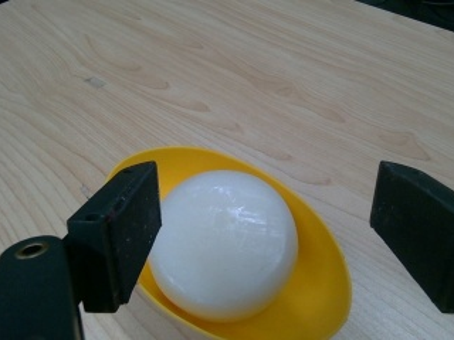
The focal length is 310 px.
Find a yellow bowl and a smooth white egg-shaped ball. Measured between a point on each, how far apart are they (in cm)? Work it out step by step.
Yellow bowl: pixel (307, 313), depth ≈ 12.8 cm
Smooth white egg-shaped ball: pixel (223, 255), depth ≈ 12.3 cm
Gap in the image plane ≈ 4.3 cm
Depth gap = 12.8 - 12.3 = 0.5 cm
Total distance = √(gap in the image plane² + depth gap²) = √(4.3² + 0.5²) = 4.3 cm
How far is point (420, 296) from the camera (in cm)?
16.9
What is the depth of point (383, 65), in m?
0.287
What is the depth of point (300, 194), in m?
0.210
